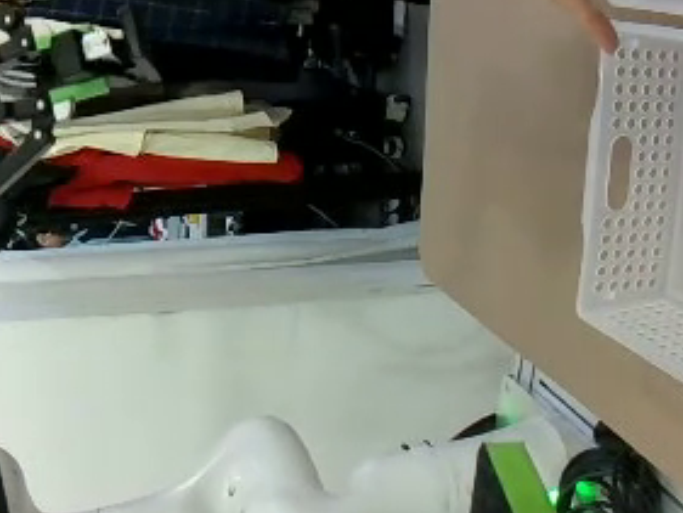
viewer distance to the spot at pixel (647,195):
0.617 m
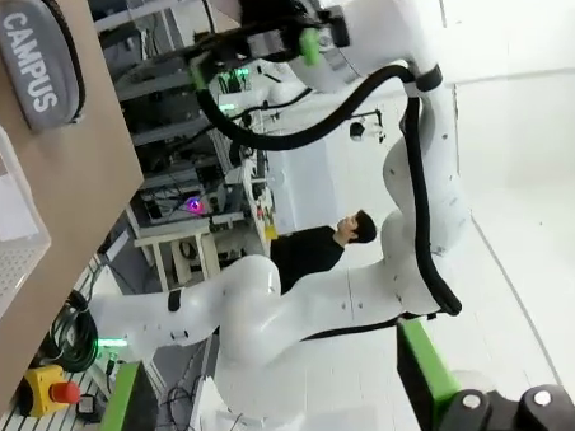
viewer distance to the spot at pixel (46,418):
0.674 m
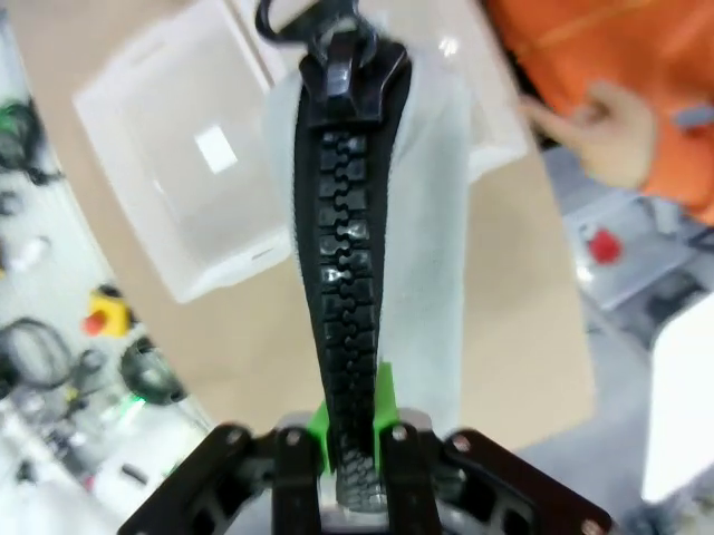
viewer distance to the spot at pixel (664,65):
0.302 m
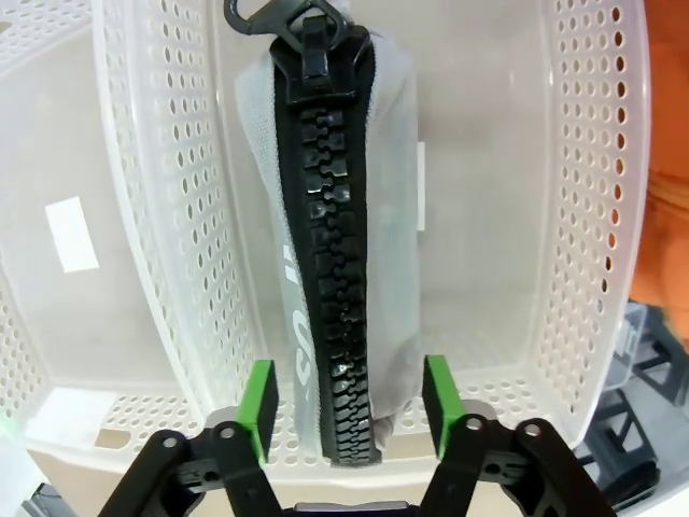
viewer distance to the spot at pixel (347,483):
0.197 m
